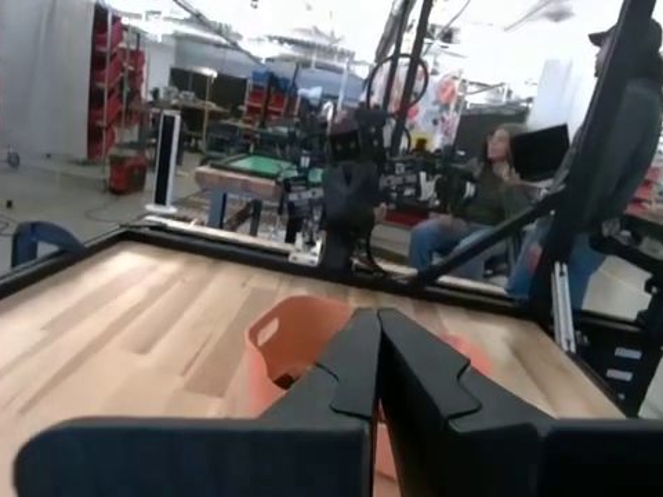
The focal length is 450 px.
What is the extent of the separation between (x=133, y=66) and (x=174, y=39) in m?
0.514

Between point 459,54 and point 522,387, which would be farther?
point 459,54

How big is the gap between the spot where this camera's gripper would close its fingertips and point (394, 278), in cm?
68.1

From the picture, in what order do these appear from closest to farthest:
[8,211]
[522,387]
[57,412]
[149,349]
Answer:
[57,412] < [149,349] < [522,387] < [8,211]

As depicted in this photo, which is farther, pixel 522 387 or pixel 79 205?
pixel 79 205

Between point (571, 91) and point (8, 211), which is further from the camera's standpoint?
point (571, 91)

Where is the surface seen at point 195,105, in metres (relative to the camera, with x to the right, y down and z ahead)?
(-1.420, -1.494, 4.710)

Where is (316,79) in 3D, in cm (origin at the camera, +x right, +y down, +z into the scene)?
(-14.5, -171.8, 455.8)

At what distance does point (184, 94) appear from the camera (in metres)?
4.716

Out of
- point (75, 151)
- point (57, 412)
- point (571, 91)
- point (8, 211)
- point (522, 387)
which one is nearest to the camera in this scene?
point (57, 412)

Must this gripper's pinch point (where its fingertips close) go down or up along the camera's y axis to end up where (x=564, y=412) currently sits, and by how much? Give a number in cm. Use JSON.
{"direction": "down", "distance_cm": 16.5}

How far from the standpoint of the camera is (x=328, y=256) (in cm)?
76.8

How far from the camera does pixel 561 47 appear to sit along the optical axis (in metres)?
3.902

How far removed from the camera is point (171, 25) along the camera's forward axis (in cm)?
464.5

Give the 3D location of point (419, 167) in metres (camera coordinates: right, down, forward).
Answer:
(0.118, -0.108, 0.598)

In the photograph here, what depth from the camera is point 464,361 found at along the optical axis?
7.6 cm

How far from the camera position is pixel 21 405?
34.9 cm

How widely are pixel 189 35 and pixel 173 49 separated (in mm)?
233

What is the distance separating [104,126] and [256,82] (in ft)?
5.313

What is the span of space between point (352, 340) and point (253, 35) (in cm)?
504.4

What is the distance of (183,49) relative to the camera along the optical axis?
4.680m

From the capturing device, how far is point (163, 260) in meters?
0.717

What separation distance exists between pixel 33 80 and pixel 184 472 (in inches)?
210.18

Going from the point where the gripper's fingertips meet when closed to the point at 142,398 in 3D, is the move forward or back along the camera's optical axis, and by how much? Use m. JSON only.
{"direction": "forward", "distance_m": 0.277}

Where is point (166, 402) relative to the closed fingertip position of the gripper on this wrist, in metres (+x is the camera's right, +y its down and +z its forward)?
(-0.155, 0.113, 0.278)

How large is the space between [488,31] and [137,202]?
3.697 metres

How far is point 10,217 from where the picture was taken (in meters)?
3.395
